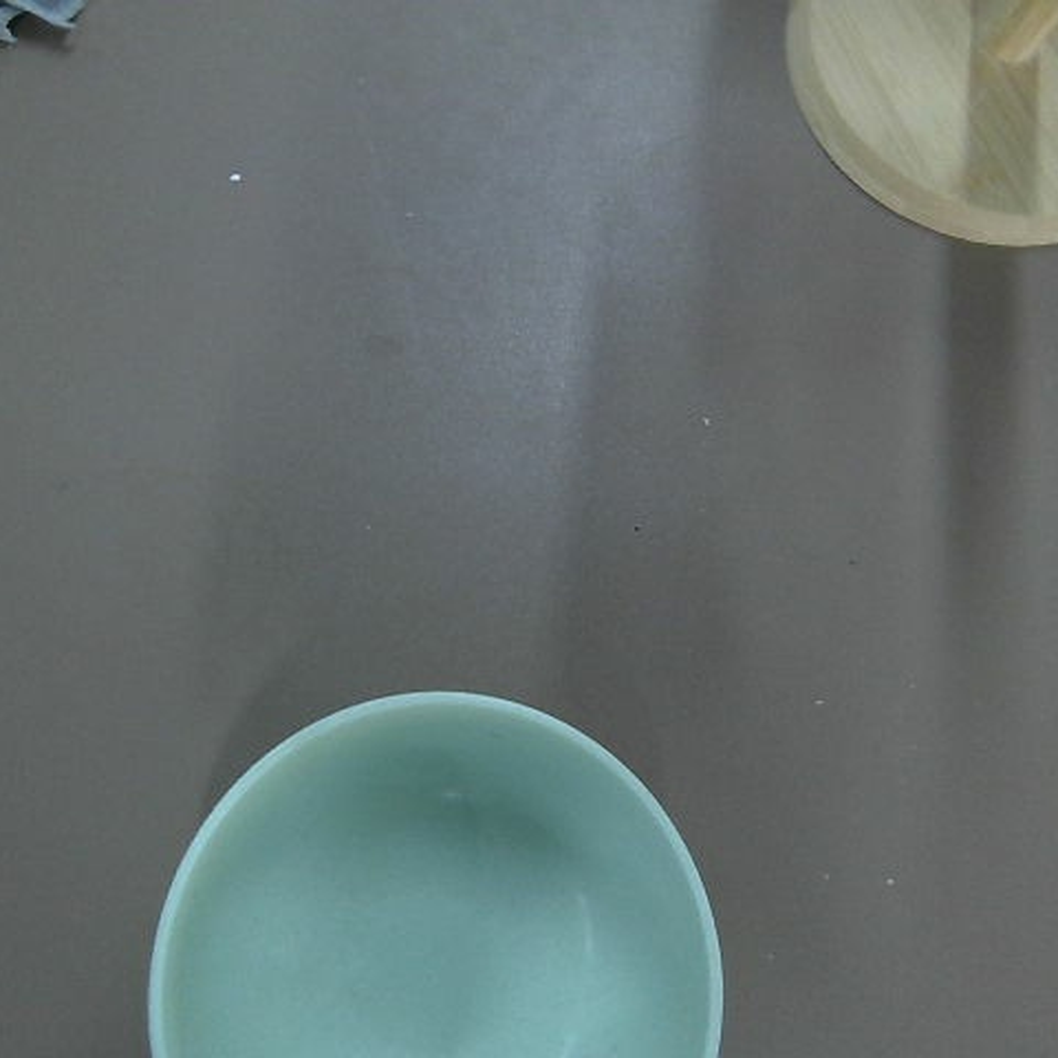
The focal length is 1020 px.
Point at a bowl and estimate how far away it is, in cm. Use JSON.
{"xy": [439, 876], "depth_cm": 29.5}
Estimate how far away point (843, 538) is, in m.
0.329
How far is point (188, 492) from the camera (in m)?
0.325
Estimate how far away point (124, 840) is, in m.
0.298
